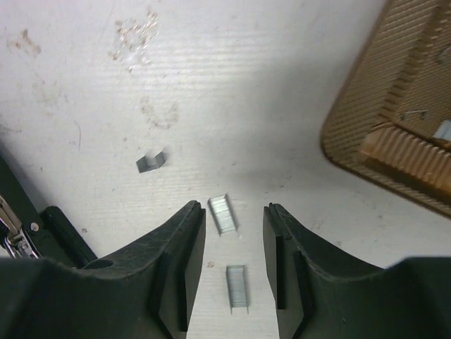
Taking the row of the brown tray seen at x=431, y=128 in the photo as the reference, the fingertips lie below it.
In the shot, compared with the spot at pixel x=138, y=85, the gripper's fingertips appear lower.
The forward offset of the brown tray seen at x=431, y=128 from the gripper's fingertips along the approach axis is 2 in.
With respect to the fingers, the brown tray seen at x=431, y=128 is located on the right.
